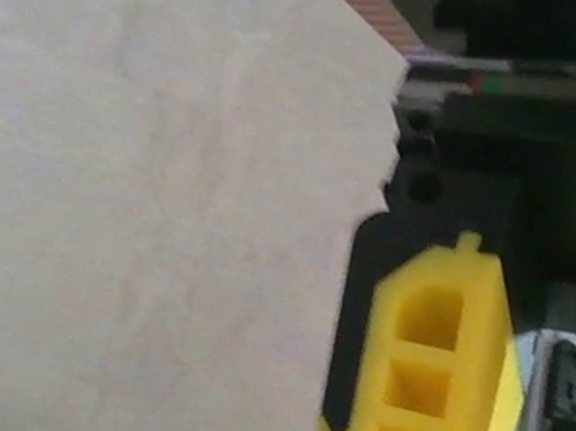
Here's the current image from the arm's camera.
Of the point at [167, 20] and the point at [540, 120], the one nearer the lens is the point at [540, 120].
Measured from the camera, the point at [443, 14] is 10.6cm away.
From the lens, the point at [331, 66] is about 55.2cm away.
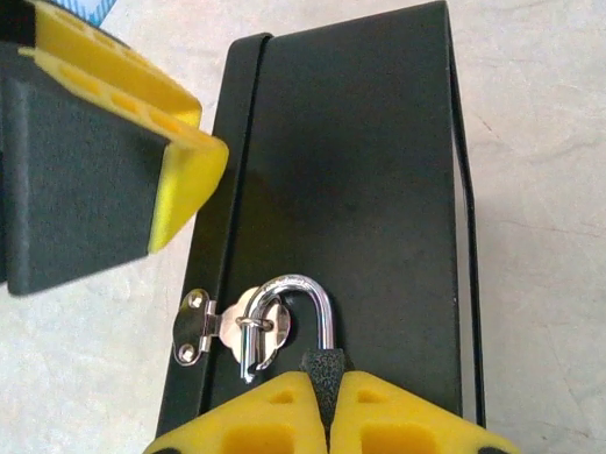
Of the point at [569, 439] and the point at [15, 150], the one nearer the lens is the point at [15, 150].
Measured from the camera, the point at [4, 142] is 10.5cm away.
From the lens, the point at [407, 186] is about 13.0cm away.
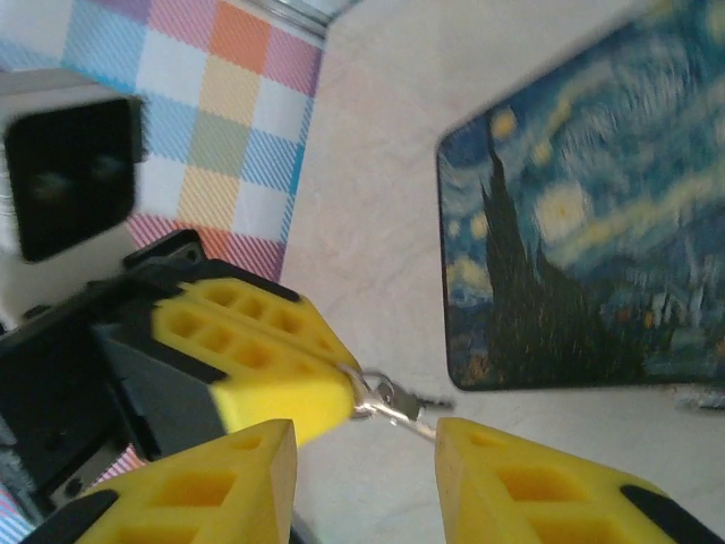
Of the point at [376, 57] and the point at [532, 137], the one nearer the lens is the point at [532, 137].
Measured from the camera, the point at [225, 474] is 7.1cm away.
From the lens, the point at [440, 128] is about 45.1cm away.
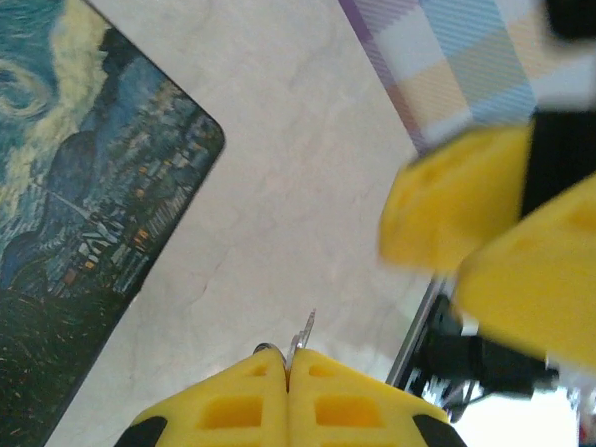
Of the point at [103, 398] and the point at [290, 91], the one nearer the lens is the point at [103, 398].
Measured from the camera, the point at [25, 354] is 16.1cm away.
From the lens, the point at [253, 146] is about 39.7cm away.
